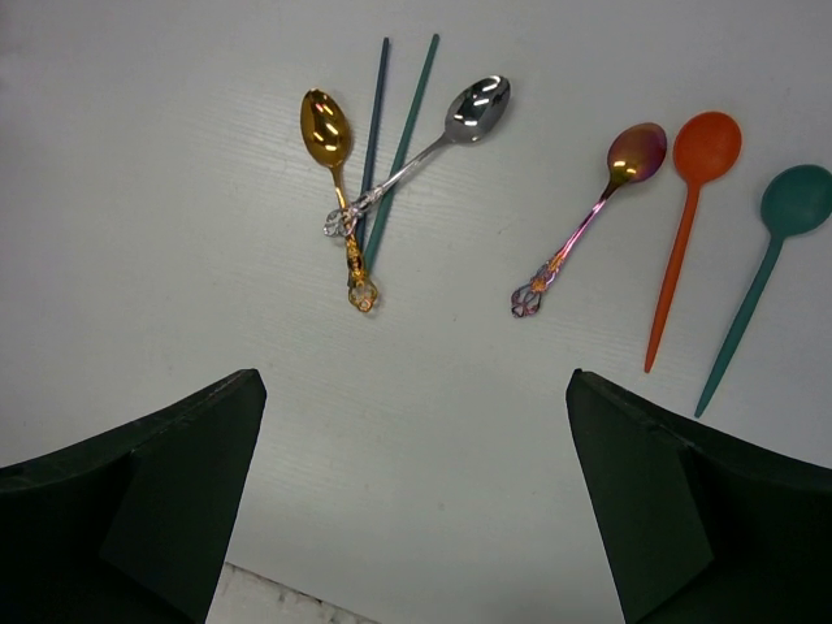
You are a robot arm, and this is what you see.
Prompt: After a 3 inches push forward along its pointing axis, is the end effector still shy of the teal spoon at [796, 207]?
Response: Yes.

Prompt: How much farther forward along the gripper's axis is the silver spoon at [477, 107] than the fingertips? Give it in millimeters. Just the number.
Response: 251

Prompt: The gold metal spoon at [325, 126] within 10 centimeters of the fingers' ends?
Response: No.

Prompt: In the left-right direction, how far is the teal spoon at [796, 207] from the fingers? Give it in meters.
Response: 0.245 to the right

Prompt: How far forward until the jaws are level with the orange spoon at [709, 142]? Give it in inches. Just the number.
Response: 8.6

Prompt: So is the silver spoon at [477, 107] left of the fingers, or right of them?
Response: right

